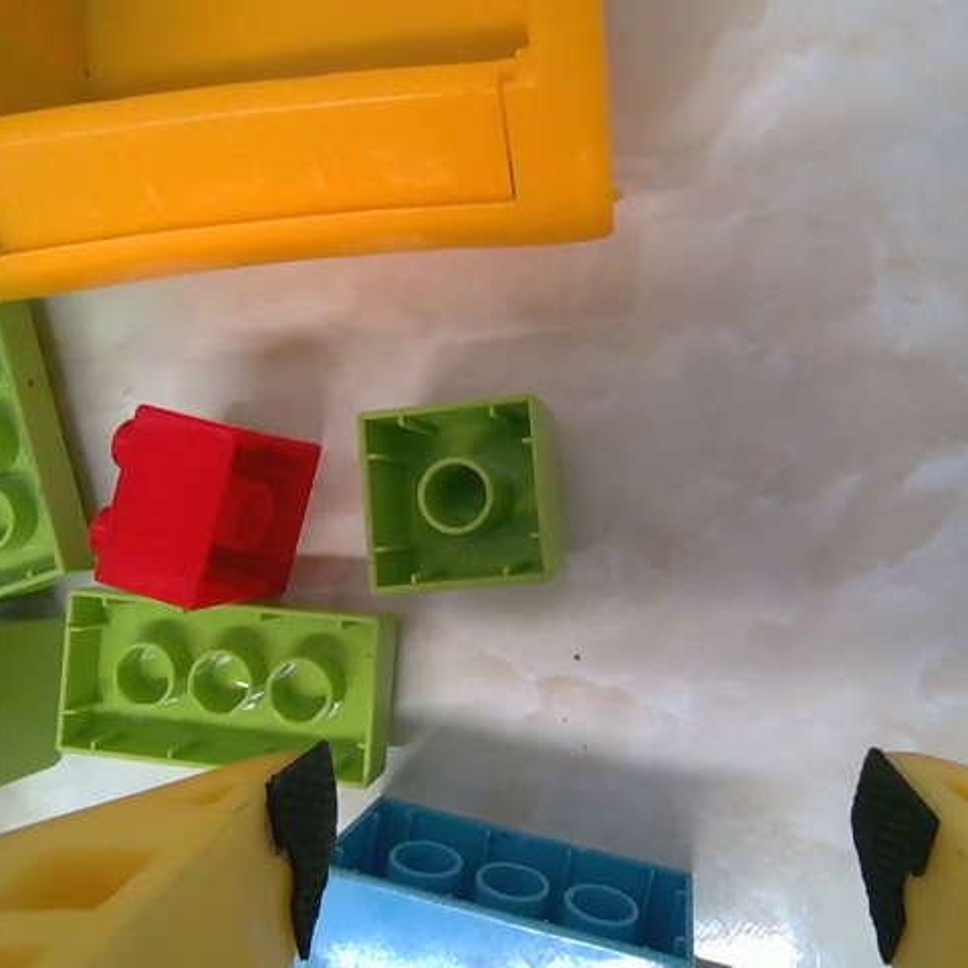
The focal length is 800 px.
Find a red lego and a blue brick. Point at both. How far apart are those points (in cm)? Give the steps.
Red lego: pixel (204, 505), depth ~ 13.2 cm
Blue brick: pixel (519, 890), depth ~ 13.8 cm
Gap in the image plane ~ 8.5 cm
Depth gap = 13.8 - 13.2 = 0.6 cm
Straight-line distance = sqrt(gap in the image plane**2 + depth gap**2) = sqrt(8.5**2 + 0.6**2) = 8.5 cm
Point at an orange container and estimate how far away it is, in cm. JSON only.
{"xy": [285, 164], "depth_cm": 12.5}
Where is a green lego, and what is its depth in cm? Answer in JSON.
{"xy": [458, 493], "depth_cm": 14.2}
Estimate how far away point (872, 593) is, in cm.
14.9
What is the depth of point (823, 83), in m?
0.153
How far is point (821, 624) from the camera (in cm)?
15.0
